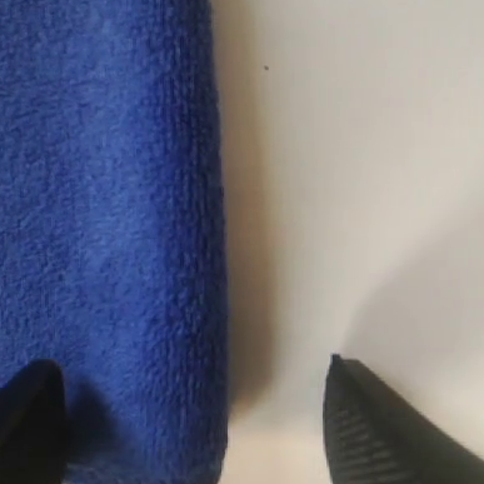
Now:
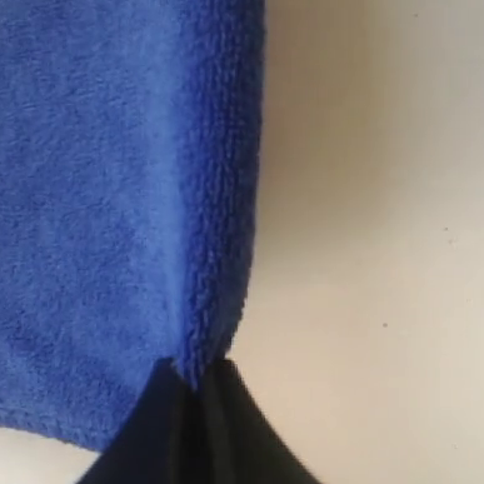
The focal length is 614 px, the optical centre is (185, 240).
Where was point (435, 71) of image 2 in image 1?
out of view
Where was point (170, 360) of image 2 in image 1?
on the gripper
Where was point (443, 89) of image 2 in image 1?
out of view
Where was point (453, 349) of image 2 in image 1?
out of view
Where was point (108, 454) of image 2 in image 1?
on the gripper
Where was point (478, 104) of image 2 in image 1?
out of view
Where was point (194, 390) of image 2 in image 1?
on the gripper
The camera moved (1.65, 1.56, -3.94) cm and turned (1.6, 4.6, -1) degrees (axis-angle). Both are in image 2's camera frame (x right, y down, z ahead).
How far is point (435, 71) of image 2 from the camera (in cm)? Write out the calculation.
Same point in image 1: out of view, so can't triangulate
Estimated depth: about 15.1 cm
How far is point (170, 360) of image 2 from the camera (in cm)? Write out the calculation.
Same point in image 1: it moves with the camera, so can't triangulate
Estimated depth: about 11.4 cm
